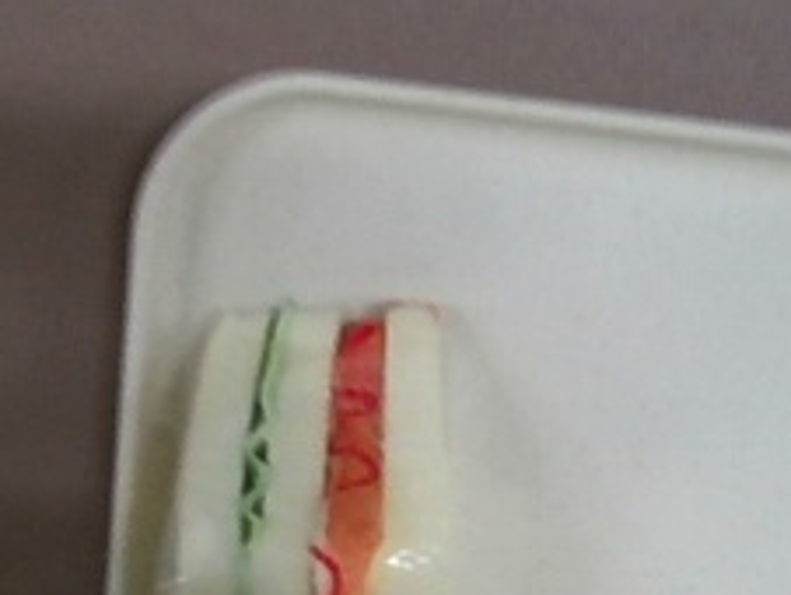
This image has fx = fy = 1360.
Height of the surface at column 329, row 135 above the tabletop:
0.000 meters
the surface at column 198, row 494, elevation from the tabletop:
0.032 meters
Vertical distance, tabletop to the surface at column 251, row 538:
0.040 meters
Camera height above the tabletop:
0.285 meters
